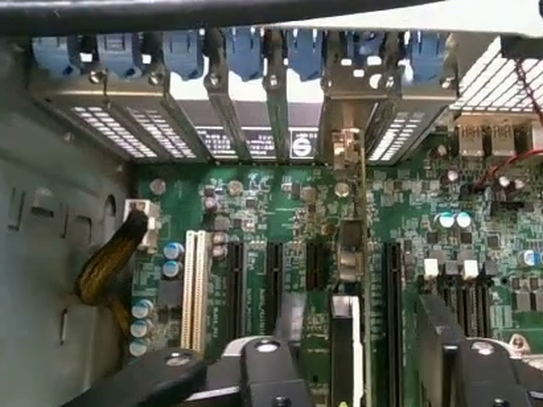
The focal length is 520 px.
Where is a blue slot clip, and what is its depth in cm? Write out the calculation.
Position in the image: (243, 52)
Edges: (227, 55), (261, 52)
Span in pixels = √((261 − 227)² + (55 − 52)²) = 34 px
Actual span ≈ 1.1 cm
Depth = focal length × actual span / span in pixels = 520 × 1.1 / 34 = 16.8 cm
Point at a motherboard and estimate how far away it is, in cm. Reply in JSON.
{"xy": [522, 247], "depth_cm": 28.5}
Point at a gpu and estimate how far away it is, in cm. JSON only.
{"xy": [348, 379], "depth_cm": 19.9}
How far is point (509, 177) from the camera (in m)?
0.290
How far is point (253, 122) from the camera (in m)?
0.215
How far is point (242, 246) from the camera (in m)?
0.269
